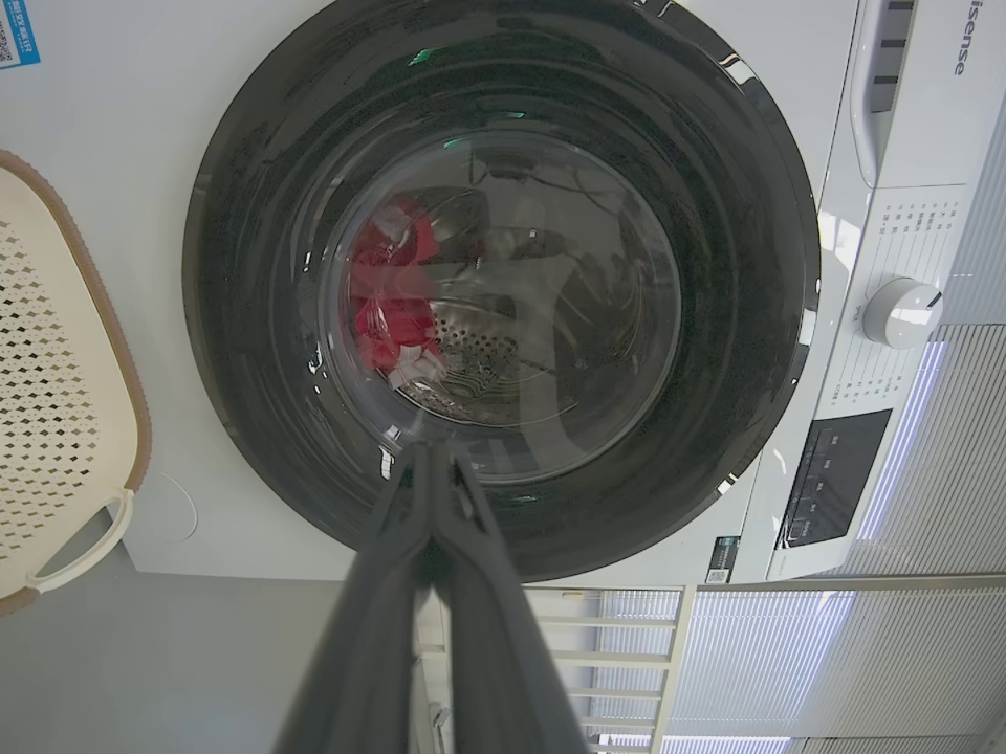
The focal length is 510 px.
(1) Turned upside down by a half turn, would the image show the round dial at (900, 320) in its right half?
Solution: No.
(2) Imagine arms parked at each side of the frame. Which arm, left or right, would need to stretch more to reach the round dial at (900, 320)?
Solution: Left.
